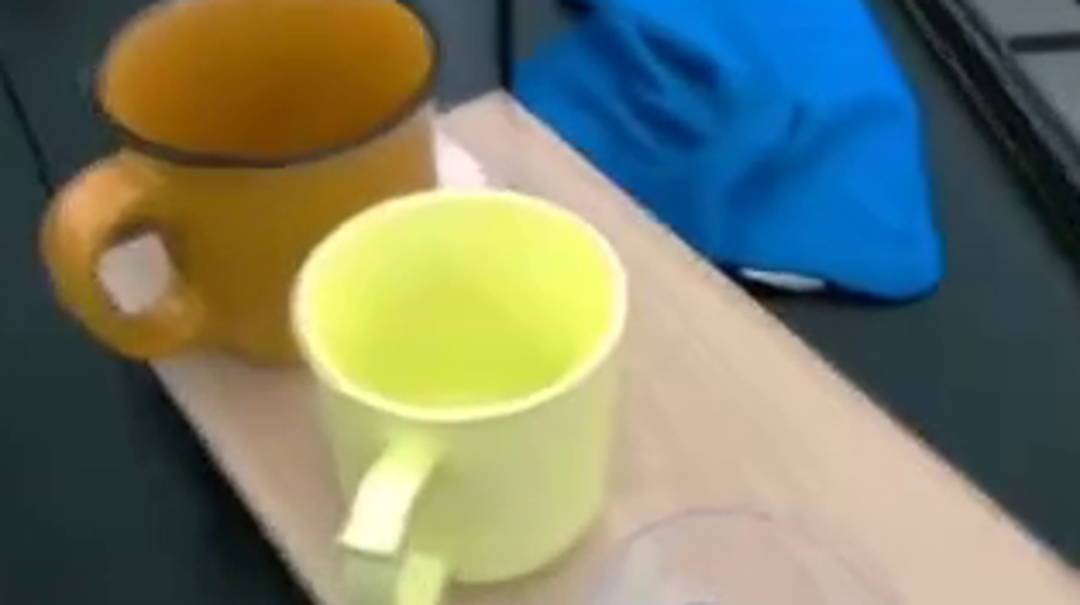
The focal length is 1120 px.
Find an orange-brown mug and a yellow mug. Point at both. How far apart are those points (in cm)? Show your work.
Orange-brown mug: pixel (259, 94), depth ~ 37.9 cm
Yellow mug: pixel (459, 372), depth ~ 34.4 cm
Gap across the image ~ 12.2 cm
Depth gap = 37.9 - 34.4 = 3.5 cm
Total distance = sqrt(gap across the image**2 + depth gap**2) = sqrt(12.2**2 + 3.5**2) = 12.7 cm
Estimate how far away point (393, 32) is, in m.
0.358
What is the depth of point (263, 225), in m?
0.331
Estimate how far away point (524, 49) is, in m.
0.582
